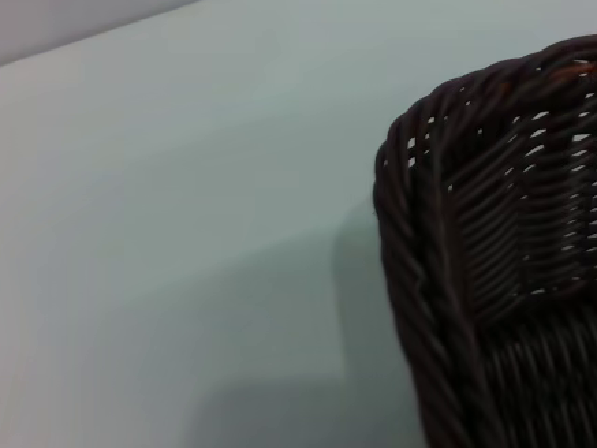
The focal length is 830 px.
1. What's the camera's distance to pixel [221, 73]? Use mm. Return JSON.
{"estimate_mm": 414}
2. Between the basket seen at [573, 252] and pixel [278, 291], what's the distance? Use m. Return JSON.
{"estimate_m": 0.120}
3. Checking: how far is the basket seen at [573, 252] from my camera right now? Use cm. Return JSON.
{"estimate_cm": 31.8}
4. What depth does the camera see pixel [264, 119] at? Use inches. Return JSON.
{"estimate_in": 15.6}
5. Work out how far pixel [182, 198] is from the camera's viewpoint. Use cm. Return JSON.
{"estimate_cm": 38.2}
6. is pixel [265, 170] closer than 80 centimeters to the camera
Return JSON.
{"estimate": true}
